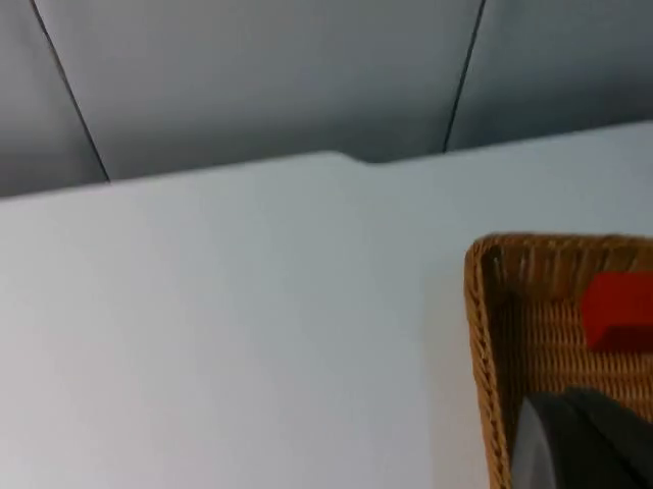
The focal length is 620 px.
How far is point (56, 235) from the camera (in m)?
0.645
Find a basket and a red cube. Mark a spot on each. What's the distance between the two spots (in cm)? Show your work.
Basket: at (485, 336), depth ~ 50.0 cm
Red cube: at (617, 310), depth ~ 52.3 cm
Difference across the image ~ 11.6 cm
Depth difference = 52.3 - 50.0 = 2.3 cm
Distance = sqrt(difference across the image**2 + depth difference**2) = sqrt(11.6**2 + 2.3**2) = 11.8 cm
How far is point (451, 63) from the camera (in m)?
0.663
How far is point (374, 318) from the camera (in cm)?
59.1
